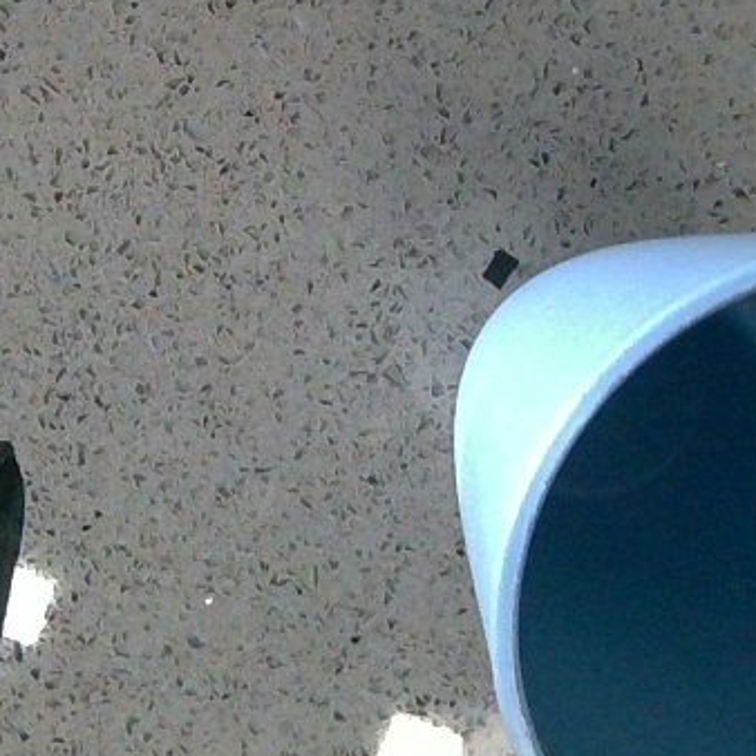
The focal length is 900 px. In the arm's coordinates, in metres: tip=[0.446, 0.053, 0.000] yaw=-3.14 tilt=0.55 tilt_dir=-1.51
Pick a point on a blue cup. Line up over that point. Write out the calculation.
Blue cup: at (654, 332)
Spot straight below the gripper: (352, 399)
Gap right in the image ≈ 0.025 m
Gap up in the image ≈ 0.017 m
Image right, in the arm's axes = (cos(yaw), sin(yaw)) = (cos(-3.14), sin(-3.14)) = (-1.000, -0.002)
Image up, in the arm's axes = (-sin(yaw), cos(yaw)) = (0.002, -1.000)
Move = gap right · image right + gap up · image up = 0.025 · (-1.000, -0.002) + 0.017 · (0.002, -1.000) = (-0.025, -0.017) m
New position = tip + move = (0.446, 0.053) + (-0.025, -0.017) = (0.421, 0.036) m
Distance to move = √((-0.025)² + (-0.017)²) = 0.030 m
Lined up already (within 0.02 m)? 0.030 ≥ 0.02, so no
